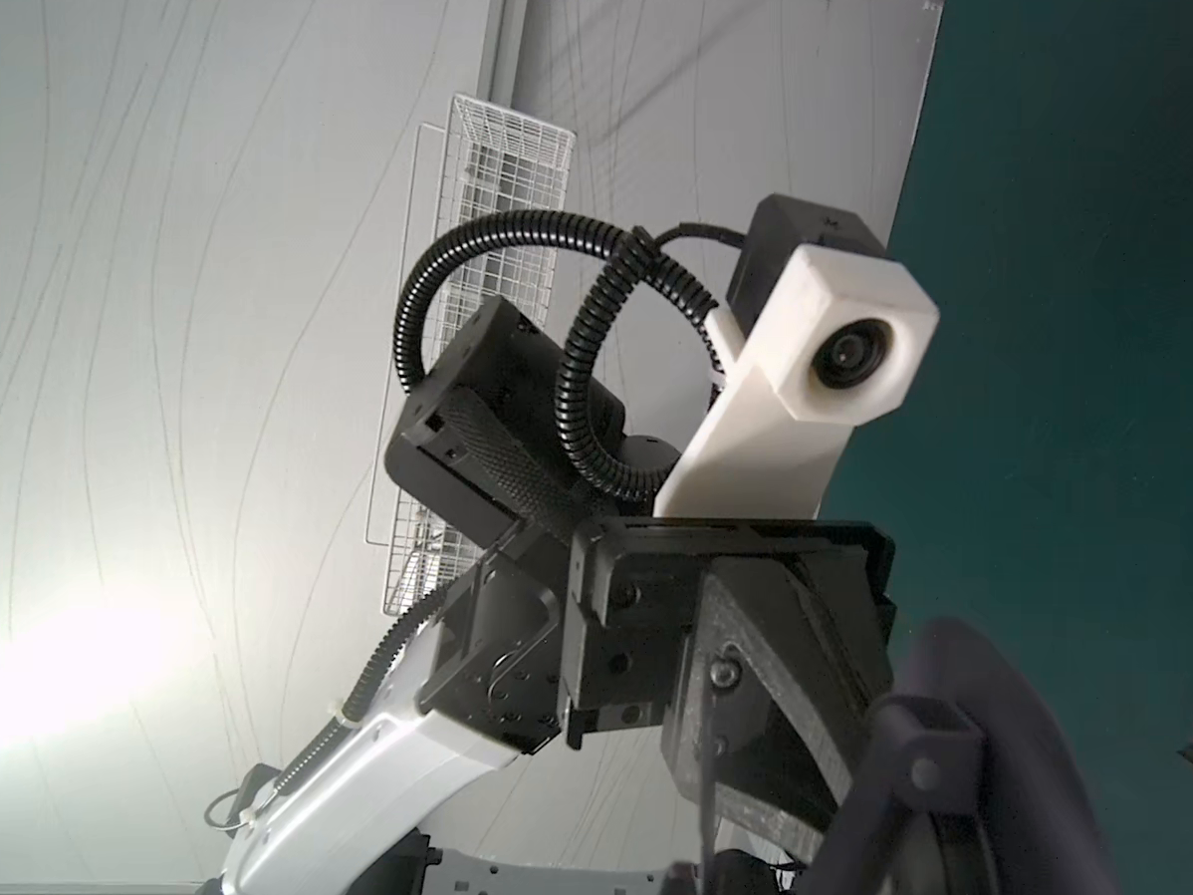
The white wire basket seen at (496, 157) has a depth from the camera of 57.0 centimetres.
